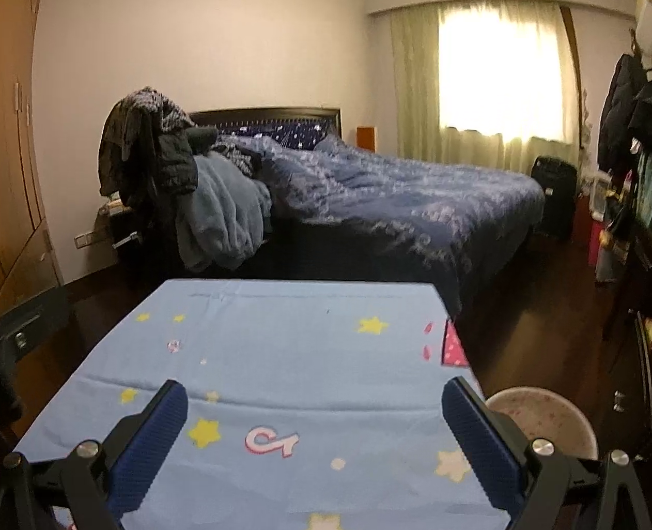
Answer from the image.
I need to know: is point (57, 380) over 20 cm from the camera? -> Yes.
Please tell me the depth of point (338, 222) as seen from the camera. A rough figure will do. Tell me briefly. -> I'd say 92 cm.
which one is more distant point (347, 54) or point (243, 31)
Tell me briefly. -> Point (347, 54), I'd say.
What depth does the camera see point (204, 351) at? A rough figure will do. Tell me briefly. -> I'd estimate 42 cm.
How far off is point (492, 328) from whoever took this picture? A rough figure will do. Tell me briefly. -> 128 cm, roughly.
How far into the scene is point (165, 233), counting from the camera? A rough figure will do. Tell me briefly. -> Close to 95 cm.
